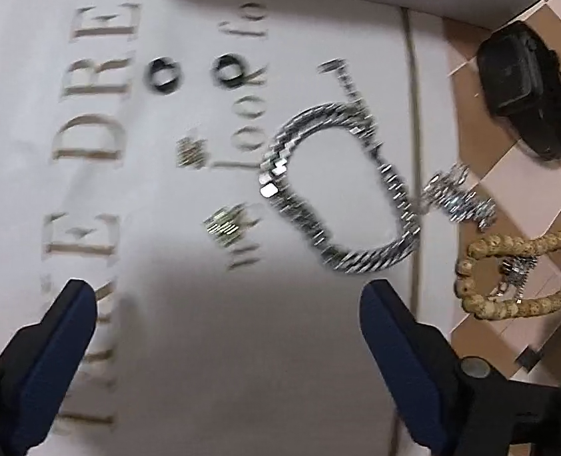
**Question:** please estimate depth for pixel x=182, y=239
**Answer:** 15.2 centimetres.

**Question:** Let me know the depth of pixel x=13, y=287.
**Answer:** 13.7 centimetres.

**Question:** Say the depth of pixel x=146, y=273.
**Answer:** 14.9 centimetres.

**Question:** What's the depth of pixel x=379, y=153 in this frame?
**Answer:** 16.8 centimetres.

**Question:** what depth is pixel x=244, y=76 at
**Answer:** 15.7 centimetres.

